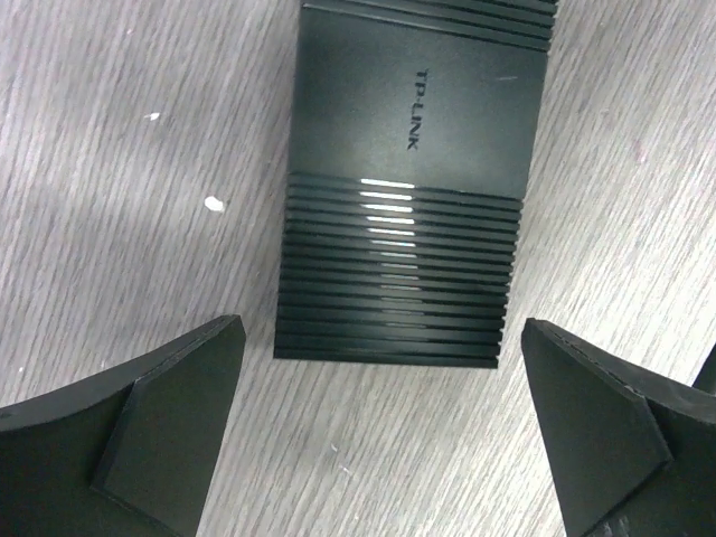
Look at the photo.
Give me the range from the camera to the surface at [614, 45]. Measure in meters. 0.150
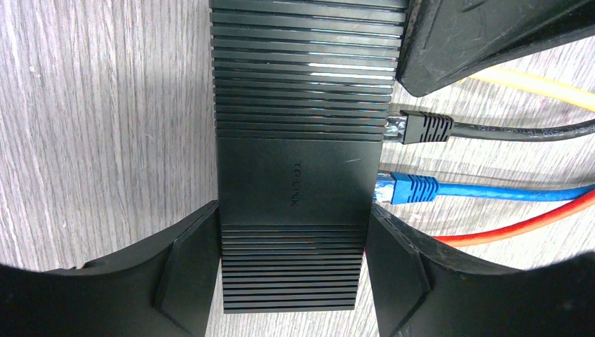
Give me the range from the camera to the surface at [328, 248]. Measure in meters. 0.136
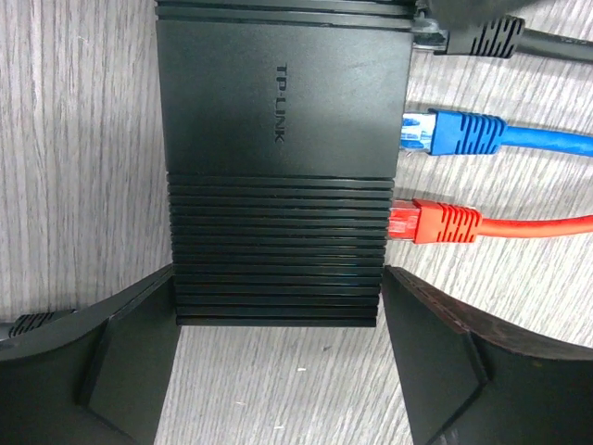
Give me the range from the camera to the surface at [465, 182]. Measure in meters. 0.144
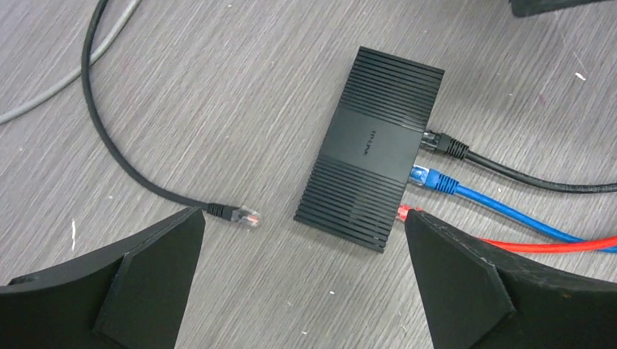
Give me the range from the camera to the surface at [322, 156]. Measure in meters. 0.249
